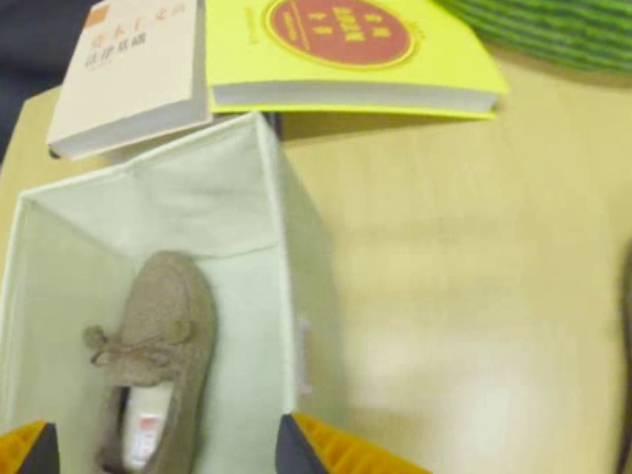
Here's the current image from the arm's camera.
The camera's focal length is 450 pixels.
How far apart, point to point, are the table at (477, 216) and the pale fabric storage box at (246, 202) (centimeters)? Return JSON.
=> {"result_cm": 20}
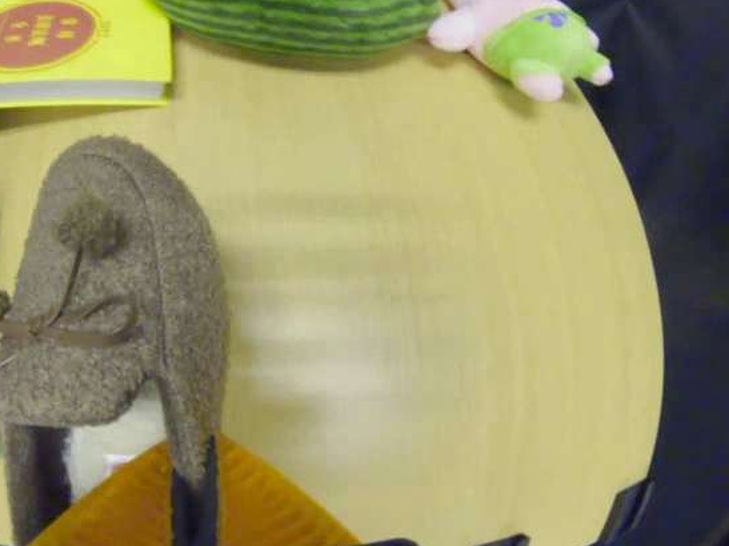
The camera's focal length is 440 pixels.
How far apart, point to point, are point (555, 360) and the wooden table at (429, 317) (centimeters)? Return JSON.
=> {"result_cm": 14}
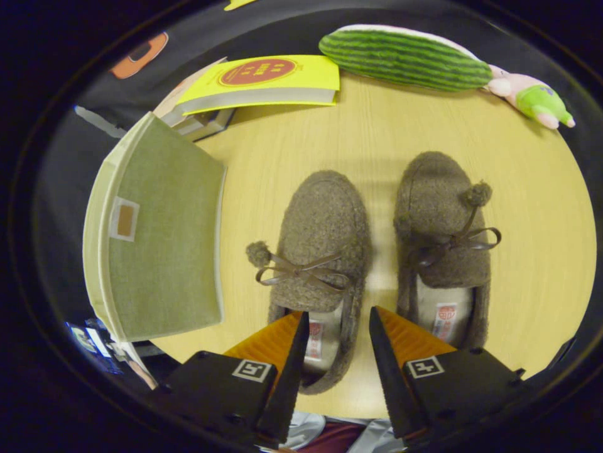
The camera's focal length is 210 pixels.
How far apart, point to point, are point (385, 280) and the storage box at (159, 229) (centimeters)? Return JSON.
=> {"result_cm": 26}
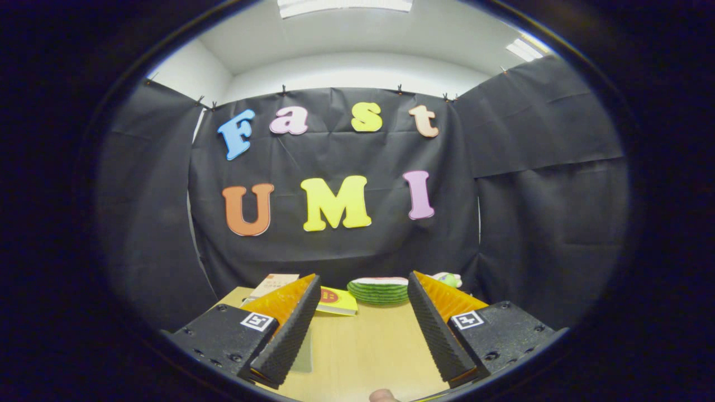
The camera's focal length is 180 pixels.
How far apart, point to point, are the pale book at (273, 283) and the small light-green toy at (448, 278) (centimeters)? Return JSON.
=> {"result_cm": 76}
